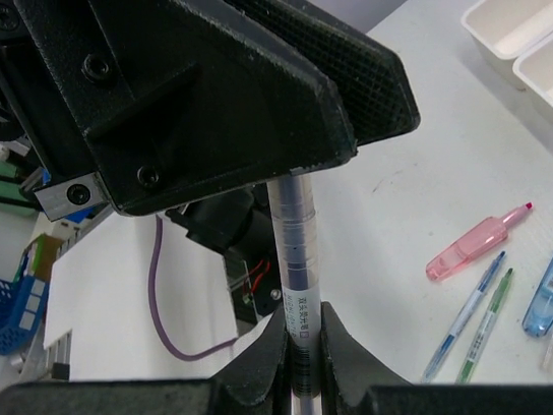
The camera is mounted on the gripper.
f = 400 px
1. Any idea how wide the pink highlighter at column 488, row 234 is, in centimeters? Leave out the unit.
2.4
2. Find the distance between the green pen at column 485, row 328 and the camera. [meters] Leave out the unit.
0.353
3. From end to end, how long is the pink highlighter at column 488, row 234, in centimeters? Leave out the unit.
11.7
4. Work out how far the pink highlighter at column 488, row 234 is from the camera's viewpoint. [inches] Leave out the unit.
14.9
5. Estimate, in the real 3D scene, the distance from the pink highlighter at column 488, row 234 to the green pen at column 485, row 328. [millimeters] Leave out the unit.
89
